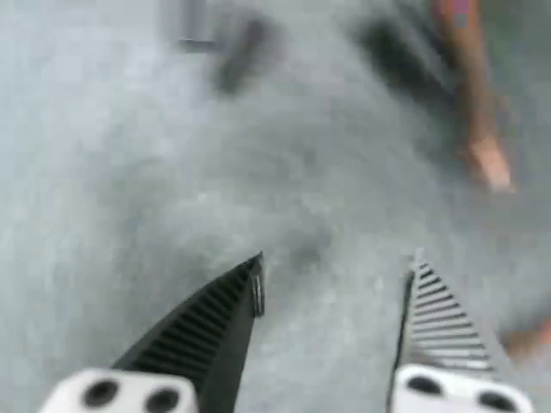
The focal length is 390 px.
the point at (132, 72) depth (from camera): 193 millimetres
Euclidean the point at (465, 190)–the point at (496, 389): 98 millimetres
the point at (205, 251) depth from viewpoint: 202 millimetres
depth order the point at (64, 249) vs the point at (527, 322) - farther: the point at (64, 249)
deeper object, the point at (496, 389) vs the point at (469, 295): the point at (469, 295)
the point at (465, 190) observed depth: 155 millimetres
